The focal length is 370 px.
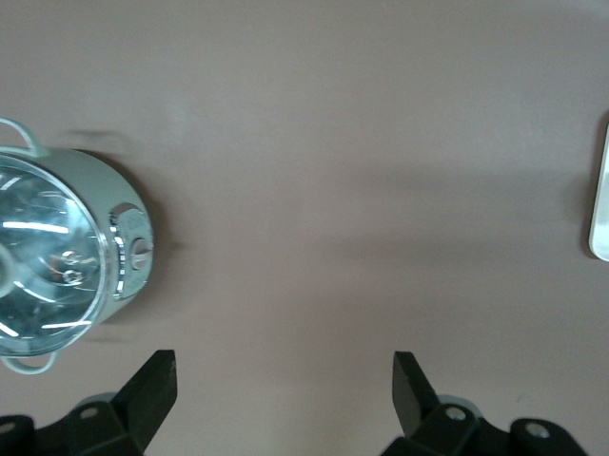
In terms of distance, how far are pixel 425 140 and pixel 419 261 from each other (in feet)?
0.577

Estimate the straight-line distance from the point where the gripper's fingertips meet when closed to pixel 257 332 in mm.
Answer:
425

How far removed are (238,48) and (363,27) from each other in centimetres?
16.8

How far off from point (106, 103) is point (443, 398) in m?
0.673

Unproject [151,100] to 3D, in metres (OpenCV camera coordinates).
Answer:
(-0.213, -0.181, 0.502)

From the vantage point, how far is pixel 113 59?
49.1 centimetres

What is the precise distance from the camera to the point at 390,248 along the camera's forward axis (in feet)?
1.783

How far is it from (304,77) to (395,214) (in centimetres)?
22.8

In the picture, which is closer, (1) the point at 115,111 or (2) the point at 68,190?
(2) the point at 68,190

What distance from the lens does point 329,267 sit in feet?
1.805

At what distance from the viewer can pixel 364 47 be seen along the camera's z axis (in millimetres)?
486

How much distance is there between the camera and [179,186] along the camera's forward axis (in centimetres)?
52.7

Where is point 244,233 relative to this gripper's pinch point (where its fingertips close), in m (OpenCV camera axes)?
(-0.082, -0.061, 0.376)

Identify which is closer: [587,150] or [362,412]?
[587,150]

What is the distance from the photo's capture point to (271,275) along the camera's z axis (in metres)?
0.554

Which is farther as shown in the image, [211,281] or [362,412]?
[362,412]

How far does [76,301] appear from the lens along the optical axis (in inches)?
19.90

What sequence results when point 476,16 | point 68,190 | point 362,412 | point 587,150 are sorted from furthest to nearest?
point 362,412, point 587,150, point 476,16, point 68,190

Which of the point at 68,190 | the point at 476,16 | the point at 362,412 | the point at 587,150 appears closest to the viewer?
the point at 68,190

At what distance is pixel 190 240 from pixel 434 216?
35.8cm

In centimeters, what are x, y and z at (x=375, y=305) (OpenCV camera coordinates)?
(10.3, 11.2, 56.2)

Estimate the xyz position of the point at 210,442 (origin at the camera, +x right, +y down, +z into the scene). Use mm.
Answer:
(-163, 356, 618)

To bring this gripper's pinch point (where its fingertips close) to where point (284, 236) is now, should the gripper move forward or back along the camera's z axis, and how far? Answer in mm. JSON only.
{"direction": "forward", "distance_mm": 377}

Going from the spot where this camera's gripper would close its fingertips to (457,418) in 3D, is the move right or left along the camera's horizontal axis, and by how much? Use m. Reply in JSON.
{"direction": "right", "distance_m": 0.052}

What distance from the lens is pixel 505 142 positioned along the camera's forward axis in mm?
511

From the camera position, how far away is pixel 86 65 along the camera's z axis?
493 mm

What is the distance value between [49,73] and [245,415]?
586 mm
